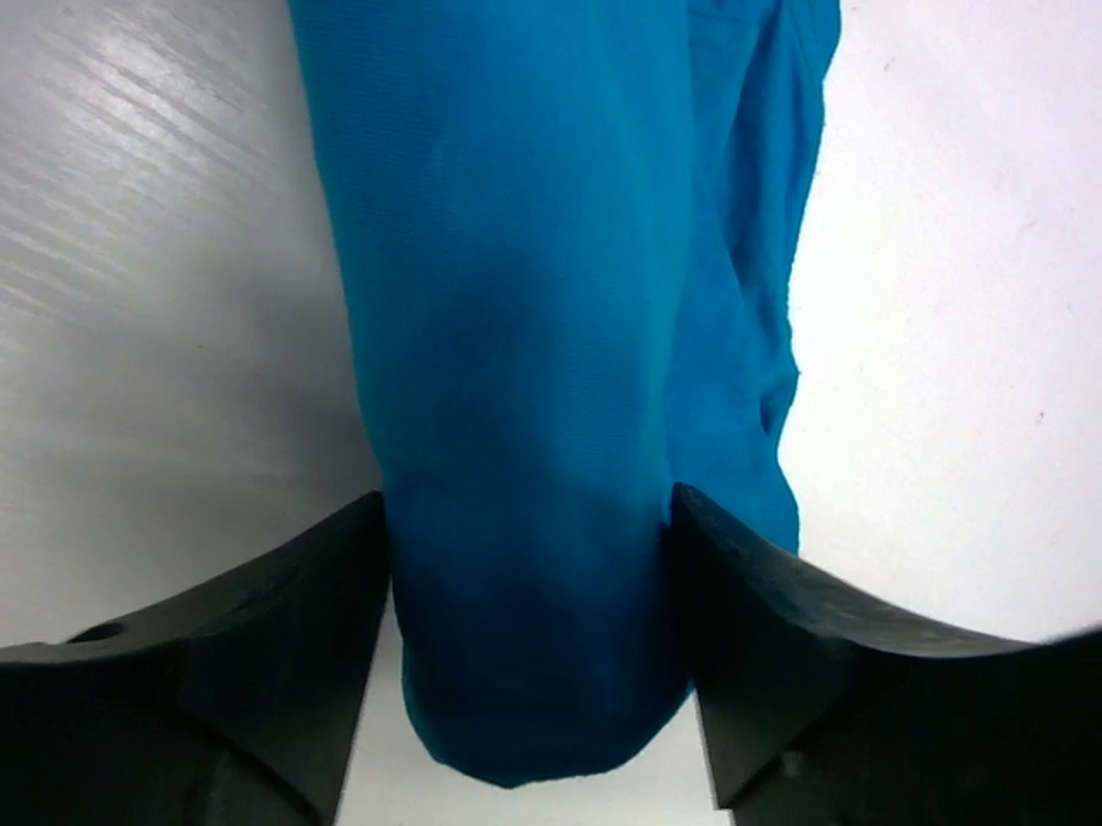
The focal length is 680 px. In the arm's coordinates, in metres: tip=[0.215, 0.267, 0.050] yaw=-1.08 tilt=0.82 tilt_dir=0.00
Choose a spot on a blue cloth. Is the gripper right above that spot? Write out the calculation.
Blue cloth: pixel (569, 181)
Going straight down, the gripper lands at: (530, 505)
Gap right in the image ≈ -0.007 m, ignoring height (the point only appears right of the landing spot because of the viewpoint)
Gap up in the image ≈ 0.063 m
Image right, in the arm's axes = (cos(yaw), sin(yaw)) = (cos(-1.08), sin(-1.08)) = (0.471, -0.882)
Image up, in the arm's axes = (-sin(yaw), cos(yaw)) = (0.882, 0.471)
Move = gap right · image right + gap up · image up = -0.007 · (0.471, -0.882) + 0.063 · (0.882, 0.471) = (0.052, 0.036) m
Goal = tip + move = (0.215, 0.267) + (0.052, 0.036) = (0.267, 0.303) m
Distance to move = √(0.052² + 0.036²) = 0.063 m
Lined up (within 0.02 m)? 0.063 ≥ 0.02, so no
